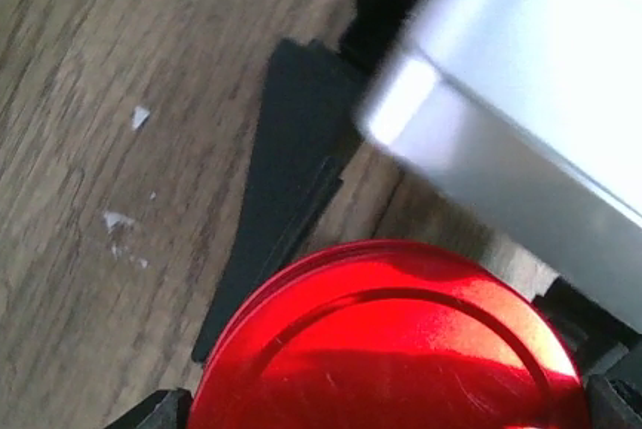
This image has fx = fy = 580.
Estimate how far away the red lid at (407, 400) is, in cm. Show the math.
True span ≈ 5.7 cm
Edge pixels: (194, 400), (583, 400)
Span in the image = 583 - 194 = 389 px
Distance from the camera = focal length · true span / span in the image = 580 · 5.7 / 389 = 8.5 cm
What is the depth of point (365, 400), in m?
0.09
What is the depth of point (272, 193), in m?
0.12
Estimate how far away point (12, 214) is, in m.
0.20
